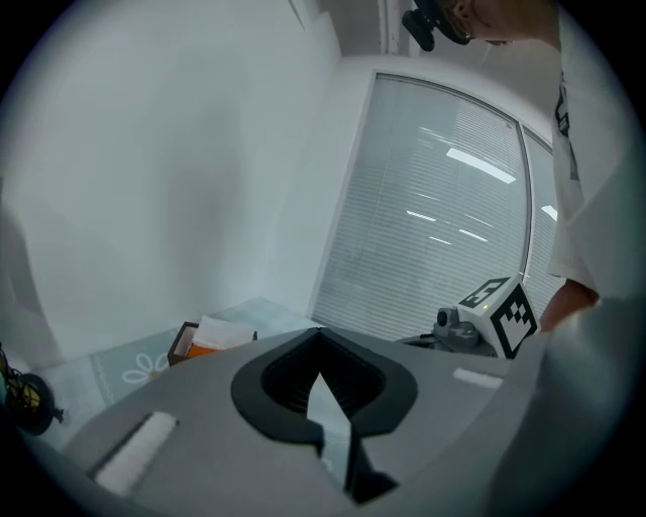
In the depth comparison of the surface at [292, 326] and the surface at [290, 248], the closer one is the surface at [292, 326].
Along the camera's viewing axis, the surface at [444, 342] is 12 centimetres out.
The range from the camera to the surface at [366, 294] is 69 centimetres.
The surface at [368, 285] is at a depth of 69 centimetres.
